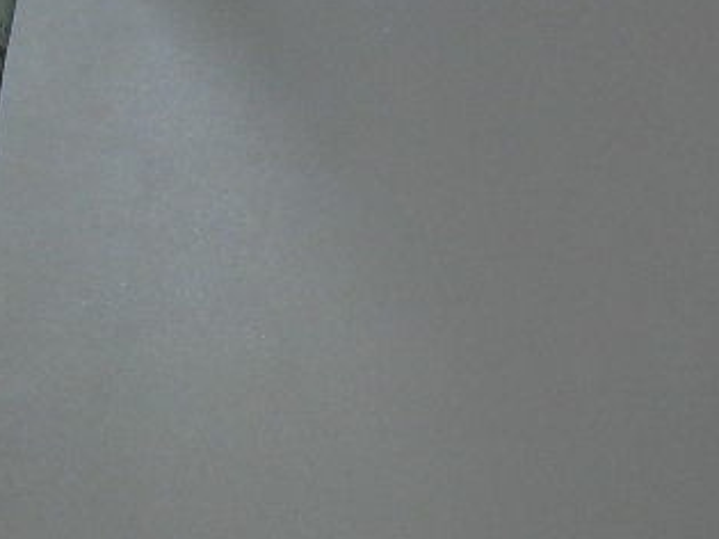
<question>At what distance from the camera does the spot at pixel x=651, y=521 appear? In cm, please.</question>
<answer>38.5 centimetres</answer>
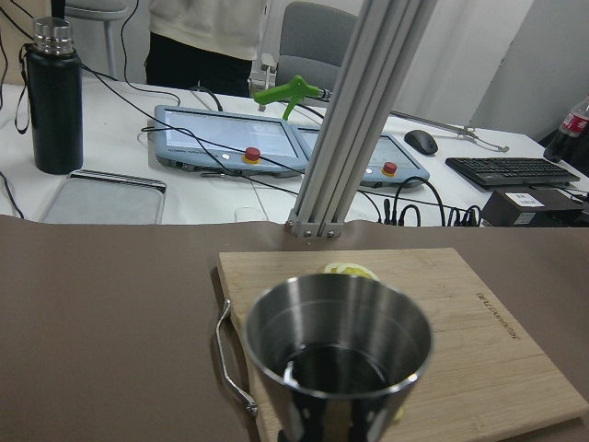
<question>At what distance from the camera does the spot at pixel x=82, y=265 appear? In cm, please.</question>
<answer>41.3 centimetres</answer>
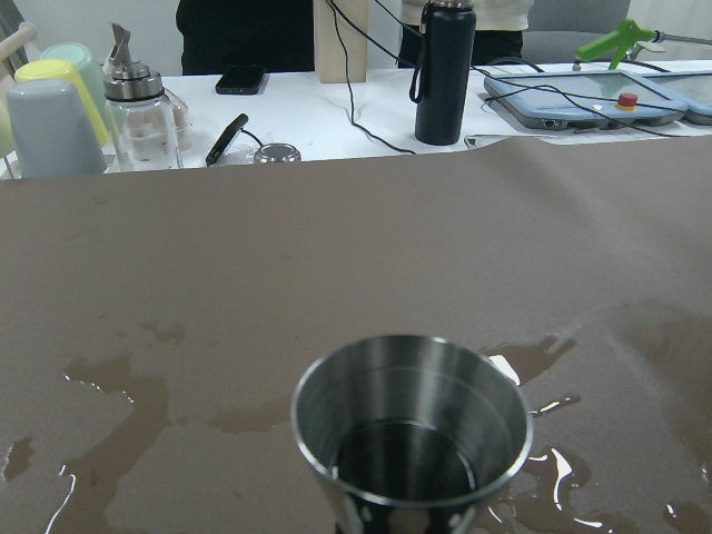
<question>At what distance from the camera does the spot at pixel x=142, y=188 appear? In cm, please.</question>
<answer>50.3 centimetres</answer>
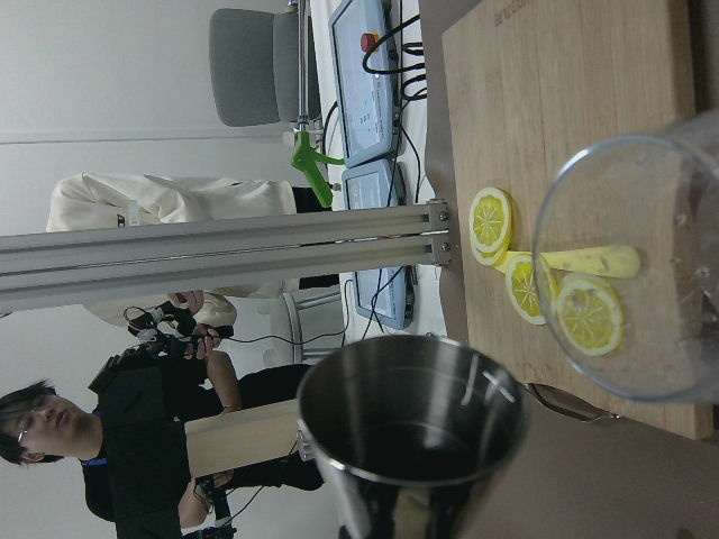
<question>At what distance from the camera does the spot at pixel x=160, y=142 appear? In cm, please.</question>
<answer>229.2 centimetres</answer>
